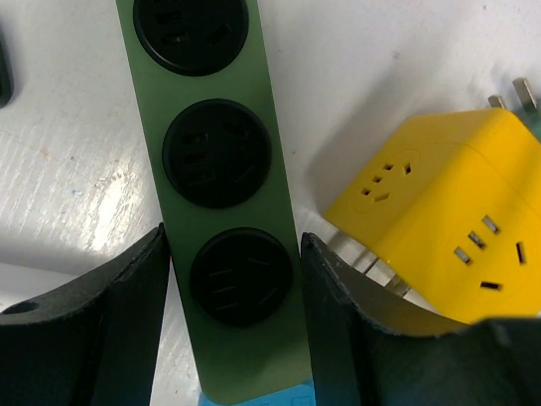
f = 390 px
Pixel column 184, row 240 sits 133 millimeters from the camera.
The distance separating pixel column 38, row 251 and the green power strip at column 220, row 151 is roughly 91 millimeters.
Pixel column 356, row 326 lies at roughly 76 millimeters from the camera.
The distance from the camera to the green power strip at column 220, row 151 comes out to 128 millimeters.
